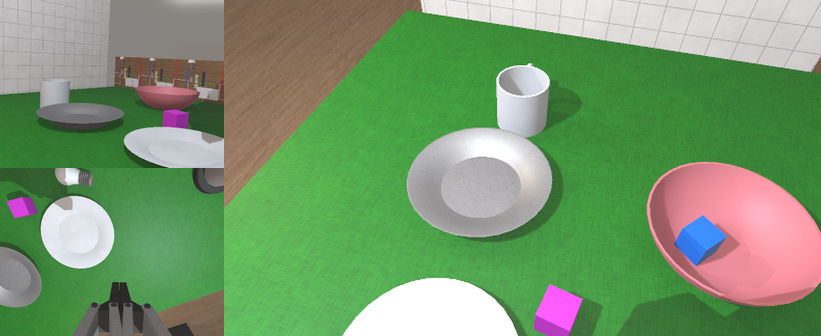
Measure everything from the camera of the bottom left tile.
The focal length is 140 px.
Query: Which of the bulb @ (73, 176) and the plate @ (77, 232) is the camera farther from?
Result: the plate
Query: Is the cube @ (22, 207) more remote from the camera than the surface at (223, 317)? Yes or no?
Result: no
Query: Depth reading at the surface at (148, 263)? Report lengths in centimetres.
Result: ~37.7 cm
Query: What's the camera's distance to the surface at (45, 178)? Report lengths in centimetres.
Result: ~30.9 cm
Query: Measure the straight-line distance from the cube @ (22, 207) to the plate @ (77, 232). Report lengths in centimetres.
Result: ~12.7 cm
Query: How far into the scene is the surface at (116, 238), counting from the camera? Report lengths in centimetres.
Result: ~35.4 cm
Query: Say the depth of the surface at (201, 280). Report lengths in centimetres.
Result: ~39.2 cm
